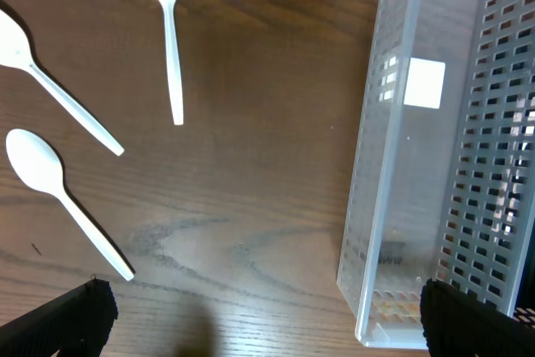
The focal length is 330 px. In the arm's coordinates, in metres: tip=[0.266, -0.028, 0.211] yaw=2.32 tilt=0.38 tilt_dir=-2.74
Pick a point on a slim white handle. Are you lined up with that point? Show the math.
Slim white handle: at (69, 102)
Where the gripper would land: (230, 195)
Gap right in the picture ≈ -0.142 m
Gap up in the picture ≈ 0.083 m
Picture right, in the arm's axes = (cos(yaw), sin(yaw)) = (cos(2.32), sin(2.32)) = (-0.681, 0.732)
Picture up, in the arm's axes = (-sin(yaw), cos(yaw)) = (-0.732, -0.681)
Move = gap right × picture right + gap up × picture up = -0.142 × (-0.681, 0.732) + 0.083 × (-0.732, -0.681) = (0.036, -0.160) m
Target = tip + move = (0.266, -0.028) + (0.036, -0.160) = (0.302, -0.188) m
Length of the move = √(0.036² + (-0.160)²) = 0.164 m
Lined up (within 0.02 m)? 0.164 ≥ 0.02, so no
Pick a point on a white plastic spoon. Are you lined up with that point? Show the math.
White plastic spoon: at (174, 79)
Where the gripper would land: (230, 195)
Gap right in the picture ≈ -0.051 m
Gap up in the picture ≈ 0.106 m
Picture right, in the arm's axes = (cos(yaw), sin(yaw)) = (cos(2.32), sin(2.32)) = (-0.681, 0.732)
Picture up, in the arm's axes = (-sin(yaw), cos(yaw)) = (-0.732, -0.681)
Move = gap right × picture right + gap up × picture up = -0.051 × (-0.681, 0.732) + 0.106 × (-0.732, -0.681) = (-0.043, -0.110) m
Target = tip + move = (0.266, -0.028) + (-0.043, -0.110) = (0.223, -0.138) m
Length of the move = √((-0.043)² + (-0.110)²) = 0.118 m
Lined up (within 0.02 m)? 0.118 ≥ 0.02, so no
